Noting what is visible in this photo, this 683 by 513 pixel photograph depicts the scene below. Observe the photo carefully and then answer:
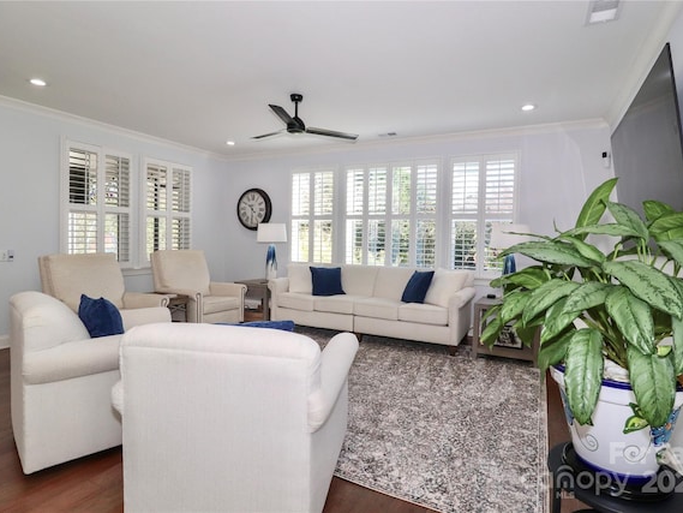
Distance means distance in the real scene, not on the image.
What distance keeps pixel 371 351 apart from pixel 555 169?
3.02 meters

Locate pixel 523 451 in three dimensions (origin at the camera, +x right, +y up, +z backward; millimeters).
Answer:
(1069, -1138, -2289)

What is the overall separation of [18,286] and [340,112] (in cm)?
398

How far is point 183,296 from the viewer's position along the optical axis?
463 centimetres

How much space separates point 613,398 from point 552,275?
0.43m

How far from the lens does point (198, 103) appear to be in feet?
13.6

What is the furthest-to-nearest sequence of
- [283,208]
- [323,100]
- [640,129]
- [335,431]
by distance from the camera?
[283,208] > [323,100] > [640,129] > [335,431]

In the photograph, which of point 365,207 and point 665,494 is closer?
point 665,494

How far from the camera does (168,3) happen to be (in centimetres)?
238

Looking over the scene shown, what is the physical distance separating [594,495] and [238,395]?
3.72 feet

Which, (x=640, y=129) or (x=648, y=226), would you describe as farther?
(x=640, y=129)

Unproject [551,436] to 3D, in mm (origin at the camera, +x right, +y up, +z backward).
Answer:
(1329, -1137, -2467)

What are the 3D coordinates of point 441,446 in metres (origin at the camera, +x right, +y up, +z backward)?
(0.60, -1.13, -2.34)

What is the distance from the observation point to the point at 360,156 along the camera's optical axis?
5.75 meters

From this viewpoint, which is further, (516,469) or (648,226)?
(516,469)

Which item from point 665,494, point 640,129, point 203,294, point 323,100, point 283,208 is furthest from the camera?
point 283,208

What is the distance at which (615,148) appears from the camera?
2937 millimetres

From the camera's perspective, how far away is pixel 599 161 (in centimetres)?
439

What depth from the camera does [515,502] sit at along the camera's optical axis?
1836 mm

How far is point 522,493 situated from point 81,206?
17.3ft

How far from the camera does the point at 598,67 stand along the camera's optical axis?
3089 millimetres

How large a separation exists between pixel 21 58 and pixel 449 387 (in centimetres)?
436

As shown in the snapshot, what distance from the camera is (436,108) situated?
4125mm
